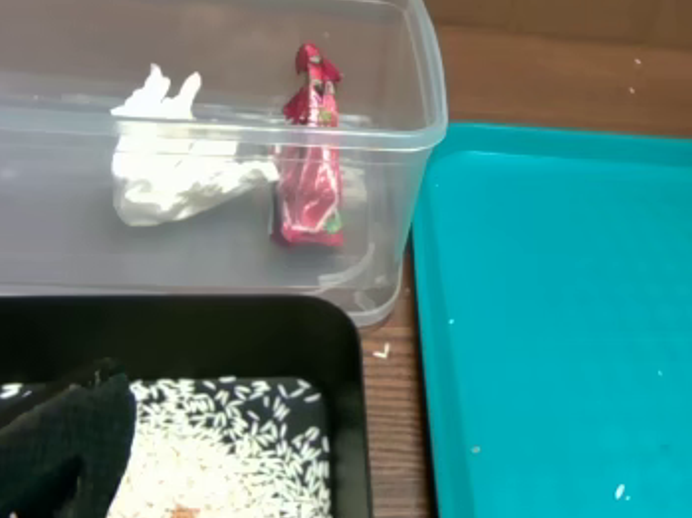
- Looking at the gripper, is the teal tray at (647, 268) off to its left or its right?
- Going by the photo, right.
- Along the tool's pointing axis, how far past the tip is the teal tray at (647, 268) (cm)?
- 23.5cm ahead.
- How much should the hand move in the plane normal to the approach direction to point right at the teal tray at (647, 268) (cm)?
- It's 11.6cm right and 14.1cm down in the gripper's frame.
